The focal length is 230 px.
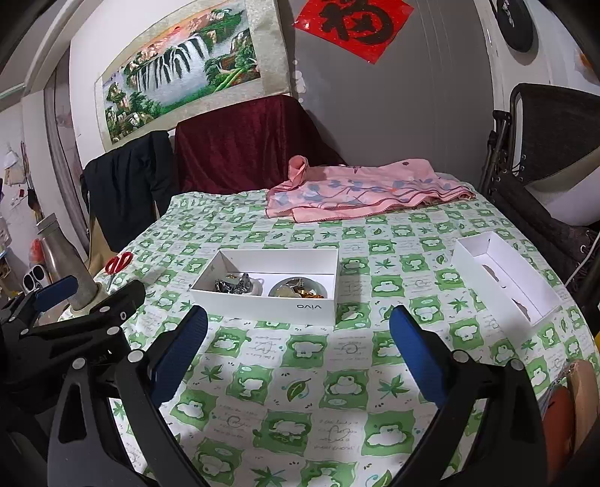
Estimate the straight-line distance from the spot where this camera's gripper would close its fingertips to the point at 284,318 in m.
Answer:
0.145

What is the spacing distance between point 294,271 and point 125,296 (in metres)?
0.251

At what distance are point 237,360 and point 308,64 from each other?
875mm

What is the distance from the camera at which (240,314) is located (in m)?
0.277

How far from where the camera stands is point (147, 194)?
0.820 m

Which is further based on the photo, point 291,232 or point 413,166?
point 413,166

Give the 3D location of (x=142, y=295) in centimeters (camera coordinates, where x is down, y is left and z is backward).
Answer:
(3.6, 11.0, -13.3)

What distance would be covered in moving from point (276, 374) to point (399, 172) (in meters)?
0.680

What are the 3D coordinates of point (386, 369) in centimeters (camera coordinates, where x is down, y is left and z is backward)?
(12.3, -8.8, -19.3)

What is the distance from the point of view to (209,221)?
56.0 centimetres

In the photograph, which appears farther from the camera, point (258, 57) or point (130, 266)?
point (258, 57)

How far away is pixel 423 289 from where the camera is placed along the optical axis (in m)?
0.271

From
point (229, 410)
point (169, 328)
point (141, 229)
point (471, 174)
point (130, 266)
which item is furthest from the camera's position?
point (141, 229)

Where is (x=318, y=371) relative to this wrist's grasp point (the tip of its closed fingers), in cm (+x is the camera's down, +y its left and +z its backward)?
(9.0, -2.0, -7.6)

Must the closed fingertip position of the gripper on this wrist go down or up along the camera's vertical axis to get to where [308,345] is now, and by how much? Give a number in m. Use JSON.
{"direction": "down", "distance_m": 0.074}

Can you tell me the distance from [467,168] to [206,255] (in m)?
0.929

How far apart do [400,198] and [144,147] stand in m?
0.953

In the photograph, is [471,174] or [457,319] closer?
[457,319]

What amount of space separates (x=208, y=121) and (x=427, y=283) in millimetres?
727

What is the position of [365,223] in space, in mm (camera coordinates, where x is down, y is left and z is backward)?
(-42, -133, -438)

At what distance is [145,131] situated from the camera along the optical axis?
2.807 ft

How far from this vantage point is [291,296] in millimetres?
276

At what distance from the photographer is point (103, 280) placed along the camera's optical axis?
0.394 m

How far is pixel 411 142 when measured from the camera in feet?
2.306

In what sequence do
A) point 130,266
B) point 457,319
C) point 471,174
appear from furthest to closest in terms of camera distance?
1. point 471,174
2. point 130,266
3. point 457,319

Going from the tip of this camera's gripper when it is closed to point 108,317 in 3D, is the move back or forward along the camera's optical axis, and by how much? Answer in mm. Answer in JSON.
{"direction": "back", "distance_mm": 43}

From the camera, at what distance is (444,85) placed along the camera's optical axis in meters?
0.548
